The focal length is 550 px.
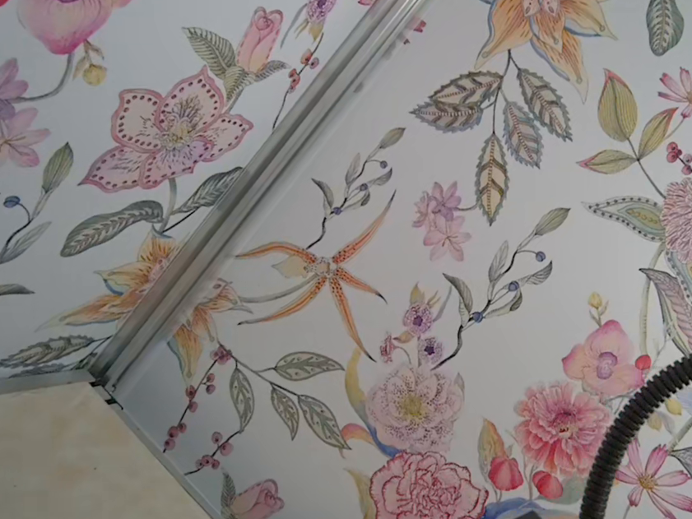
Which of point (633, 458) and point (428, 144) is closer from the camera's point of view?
point (633, 458)

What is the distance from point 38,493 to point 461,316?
17.19 inches

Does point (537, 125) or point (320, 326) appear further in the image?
point (320, 326)

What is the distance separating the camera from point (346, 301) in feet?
2.423

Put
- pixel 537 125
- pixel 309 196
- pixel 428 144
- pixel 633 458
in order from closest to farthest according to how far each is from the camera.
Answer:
pixel 633 458 → pixel 537 125 → pixel 428 144 → pixel 309 196

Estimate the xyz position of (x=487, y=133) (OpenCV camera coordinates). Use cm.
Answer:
(17.7, -14.8, 68.1)

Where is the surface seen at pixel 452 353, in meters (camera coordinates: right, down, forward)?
(0.133, 0.109, 0.678)

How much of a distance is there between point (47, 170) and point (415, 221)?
14.07 inches

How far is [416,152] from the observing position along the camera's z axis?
0.716 meters

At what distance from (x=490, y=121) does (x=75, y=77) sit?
0.410 m

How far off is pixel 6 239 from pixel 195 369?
0.274 m

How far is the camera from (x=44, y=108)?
542mm

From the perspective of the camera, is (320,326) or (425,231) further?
(320,326)

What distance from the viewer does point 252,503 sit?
768 millimetres

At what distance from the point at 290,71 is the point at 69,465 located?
0.452 m

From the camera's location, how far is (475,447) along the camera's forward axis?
0.658 m

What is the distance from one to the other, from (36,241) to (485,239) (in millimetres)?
447

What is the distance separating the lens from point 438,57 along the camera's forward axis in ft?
2.340

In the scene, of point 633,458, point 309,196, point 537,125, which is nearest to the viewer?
point 633,458

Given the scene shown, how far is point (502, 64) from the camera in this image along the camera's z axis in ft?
2.228

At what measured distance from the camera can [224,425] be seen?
2.595ft

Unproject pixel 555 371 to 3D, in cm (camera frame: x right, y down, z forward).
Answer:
(25.0, 12.6, 62.5)

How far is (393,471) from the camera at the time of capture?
0.697 meters
